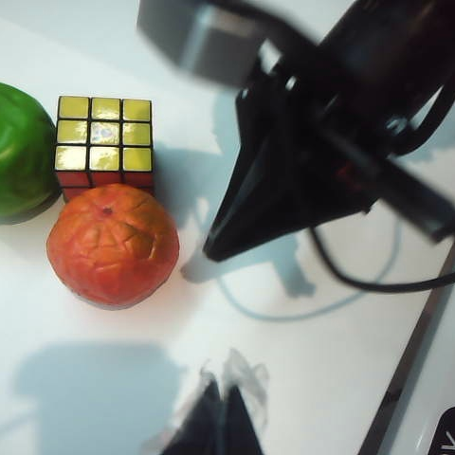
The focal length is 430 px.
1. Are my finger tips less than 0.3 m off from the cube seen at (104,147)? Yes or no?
yes
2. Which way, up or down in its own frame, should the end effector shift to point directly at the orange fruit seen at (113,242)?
down
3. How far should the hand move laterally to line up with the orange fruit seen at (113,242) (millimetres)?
left: 73 mm
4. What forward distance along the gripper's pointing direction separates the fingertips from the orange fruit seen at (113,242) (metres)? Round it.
about 0.14 m
